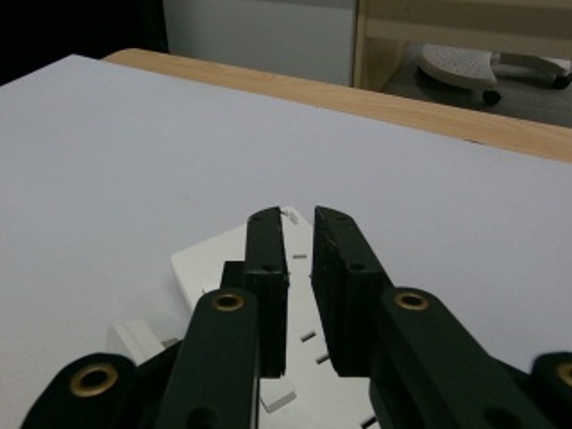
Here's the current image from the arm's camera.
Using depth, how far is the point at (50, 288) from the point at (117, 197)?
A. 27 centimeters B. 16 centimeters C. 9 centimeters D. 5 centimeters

C

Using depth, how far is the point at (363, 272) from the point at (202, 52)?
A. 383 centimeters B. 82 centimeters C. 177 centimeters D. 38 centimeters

C

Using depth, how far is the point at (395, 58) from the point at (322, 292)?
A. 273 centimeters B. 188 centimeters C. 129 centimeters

B

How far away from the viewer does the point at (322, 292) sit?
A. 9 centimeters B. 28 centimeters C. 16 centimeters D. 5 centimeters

A

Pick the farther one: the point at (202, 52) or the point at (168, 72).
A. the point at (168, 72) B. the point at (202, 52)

B

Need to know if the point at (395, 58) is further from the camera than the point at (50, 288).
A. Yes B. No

A

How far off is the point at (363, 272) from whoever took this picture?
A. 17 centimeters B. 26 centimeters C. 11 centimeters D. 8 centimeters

D

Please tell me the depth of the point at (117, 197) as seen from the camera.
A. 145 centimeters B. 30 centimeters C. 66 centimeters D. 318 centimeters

B

